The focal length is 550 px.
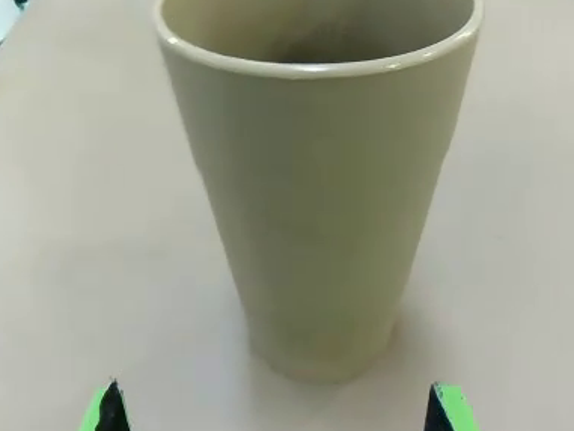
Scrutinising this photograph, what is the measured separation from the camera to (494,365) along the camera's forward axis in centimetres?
22.7

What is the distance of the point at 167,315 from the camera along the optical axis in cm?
25.5

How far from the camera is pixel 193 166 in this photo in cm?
32.8

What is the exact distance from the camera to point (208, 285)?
0.267 m

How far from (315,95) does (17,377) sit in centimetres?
20.8

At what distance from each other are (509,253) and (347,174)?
0.172 m

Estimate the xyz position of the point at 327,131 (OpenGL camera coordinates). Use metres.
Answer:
(0.009, 0.019, -0.122)

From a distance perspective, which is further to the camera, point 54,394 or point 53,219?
point 53,219

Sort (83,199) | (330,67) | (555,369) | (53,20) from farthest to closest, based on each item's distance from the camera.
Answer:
1. (53,20)
2. (83,199)
3. (555,369)
4. (330,67)

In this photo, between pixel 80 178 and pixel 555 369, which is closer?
pixel 555 369

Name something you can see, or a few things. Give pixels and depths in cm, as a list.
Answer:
- cup (321, 152): 12.7 cm

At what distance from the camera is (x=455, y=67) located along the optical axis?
0.407 feet

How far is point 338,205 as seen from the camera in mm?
142

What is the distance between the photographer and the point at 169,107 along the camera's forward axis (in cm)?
37.4

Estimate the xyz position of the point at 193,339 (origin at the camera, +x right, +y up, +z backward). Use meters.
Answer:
(-0.043, -0.057, -0.246)

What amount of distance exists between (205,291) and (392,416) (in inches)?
4.25

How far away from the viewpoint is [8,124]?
1.246 ft

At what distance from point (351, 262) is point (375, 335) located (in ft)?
0.190
